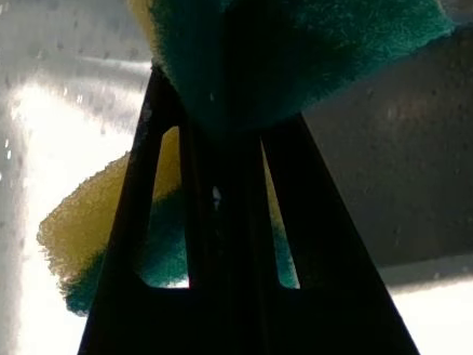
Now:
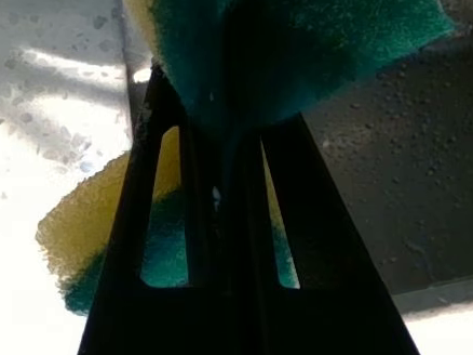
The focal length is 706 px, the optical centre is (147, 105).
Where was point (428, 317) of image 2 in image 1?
out of view
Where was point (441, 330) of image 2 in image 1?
out of view
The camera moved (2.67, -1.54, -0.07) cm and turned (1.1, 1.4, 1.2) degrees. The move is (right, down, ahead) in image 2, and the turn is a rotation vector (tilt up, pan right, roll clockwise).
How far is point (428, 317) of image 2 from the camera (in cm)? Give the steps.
Same point in image 1: out of view, so can't triangulate
Depth by eye ≈ 28.8 cm
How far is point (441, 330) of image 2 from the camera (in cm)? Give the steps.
Same point in image 1: out of view, so can't triangulate
Depth by eye ≈ 29.1 cm
